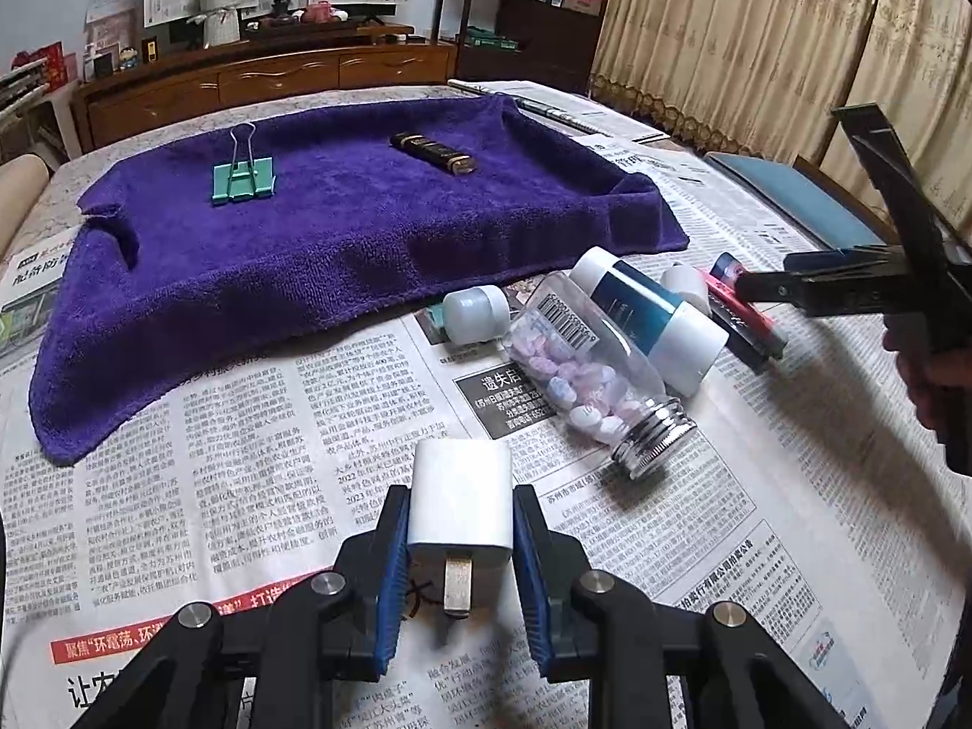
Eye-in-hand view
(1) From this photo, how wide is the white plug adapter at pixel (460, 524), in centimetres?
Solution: ~2.4 cm
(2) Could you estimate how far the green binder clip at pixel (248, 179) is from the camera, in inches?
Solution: ~9.5 in
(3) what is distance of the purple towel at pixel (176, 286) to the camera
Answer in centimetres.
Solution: ~13.8 cm
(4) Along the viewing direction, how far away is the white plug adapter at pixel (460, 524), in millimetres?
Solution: ~99 mm
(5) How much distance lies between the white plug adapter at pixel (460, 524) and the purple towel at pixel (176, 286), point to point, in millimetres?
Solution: ~131 mm
